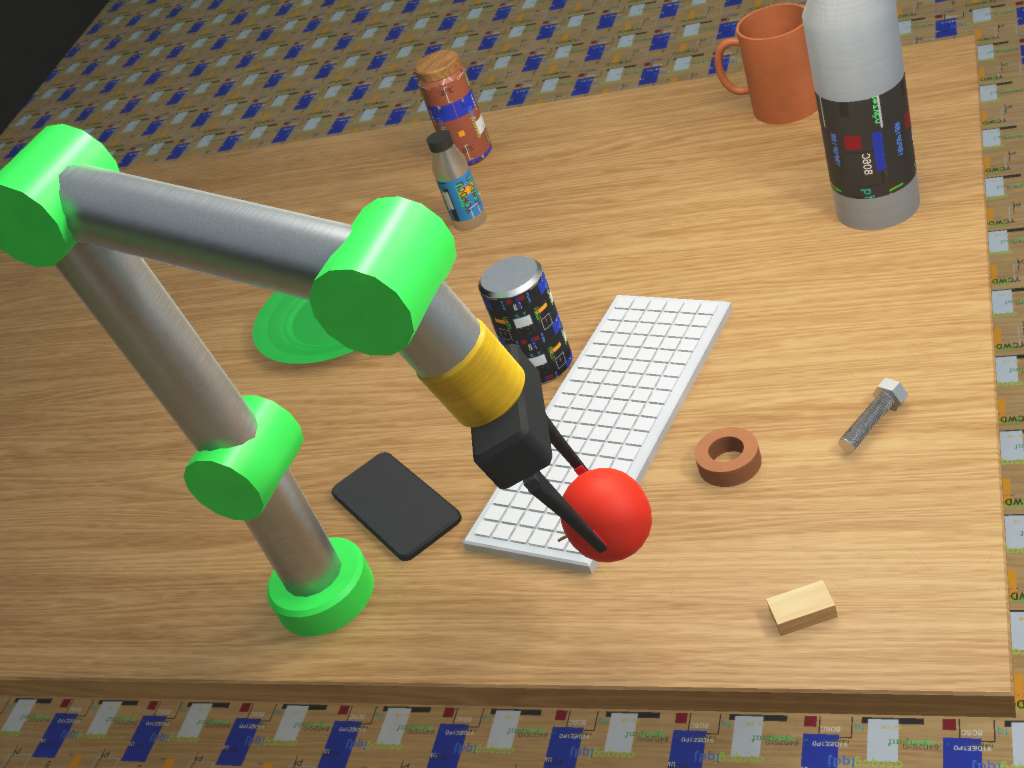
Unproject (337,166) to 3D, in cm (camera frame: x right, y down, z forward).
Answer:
(-24.7, -30.8, 184.3)

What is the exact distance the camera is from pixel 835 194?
136.9cm

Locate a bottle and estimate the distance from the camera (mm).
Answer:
[455,182], 1561 mm

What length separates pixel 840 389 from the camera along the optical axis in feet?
3.925

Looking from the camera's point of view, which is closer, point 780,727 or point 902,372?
point 902,372

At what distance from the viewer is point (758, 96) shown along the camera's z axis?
61.71 inches

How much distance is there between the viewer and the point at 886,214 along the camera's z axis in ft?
4.421

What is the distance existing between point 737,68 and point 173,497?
2089mm

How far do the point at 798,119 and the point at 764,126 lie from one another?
0.041 metres

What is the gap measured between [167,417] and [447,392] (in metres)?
0.716

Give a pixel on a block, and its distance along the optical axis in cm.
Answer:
(802, 607), 100.5 cm

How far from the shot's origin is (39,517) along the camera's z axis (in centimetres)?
141.8

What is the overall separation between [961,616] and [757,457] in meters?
0.236

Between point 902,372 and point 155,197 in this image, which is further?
point 902,372

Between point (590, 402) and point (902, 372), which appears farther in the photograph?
point (590, 402)

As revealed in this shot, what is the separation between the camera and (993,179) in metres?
2.440

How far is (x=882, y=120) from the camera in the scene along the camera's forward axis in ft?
4.201

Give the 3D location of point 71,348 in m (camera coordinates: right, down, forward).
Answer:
(-0.568, -0.046, 1.677)

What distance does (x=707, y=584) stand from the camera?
1.069 meters
